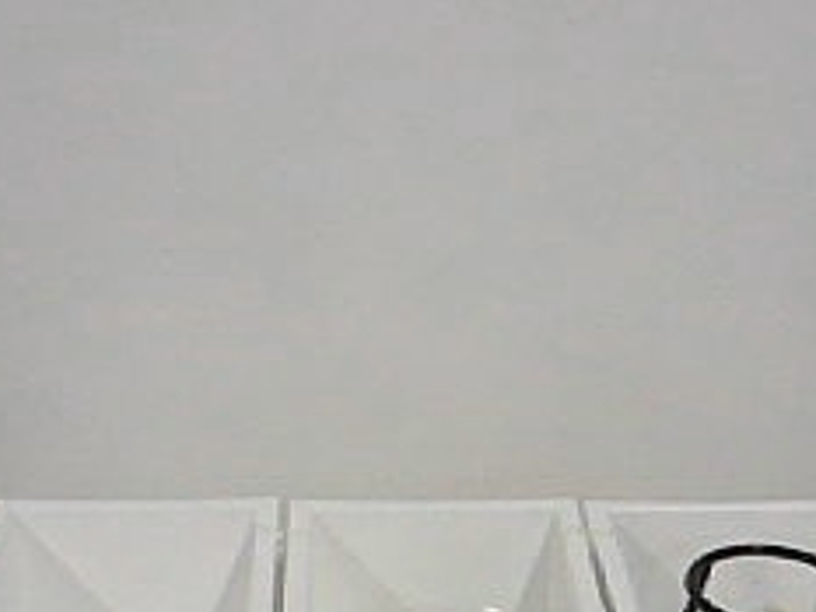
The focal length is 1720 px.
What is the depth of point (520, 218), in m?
0.92
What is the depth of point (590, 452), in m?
0.97
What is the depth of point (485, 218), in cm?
91.8
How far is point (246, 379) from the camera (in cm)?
95.1
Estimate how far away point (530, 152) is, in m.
0.90
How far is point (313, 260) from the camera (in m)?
0.93
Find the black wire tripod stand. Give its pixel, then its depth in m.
(737, 550), 0.914 m
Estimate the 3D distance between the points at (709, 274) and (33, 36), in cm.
37.6
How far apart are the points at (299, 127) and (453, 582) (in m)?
0.25
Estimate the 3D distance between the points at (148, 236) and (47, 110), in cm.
8.3
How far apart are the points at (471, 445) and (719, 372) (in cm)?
14.4
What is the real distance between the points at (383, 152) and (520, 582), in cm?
24.0
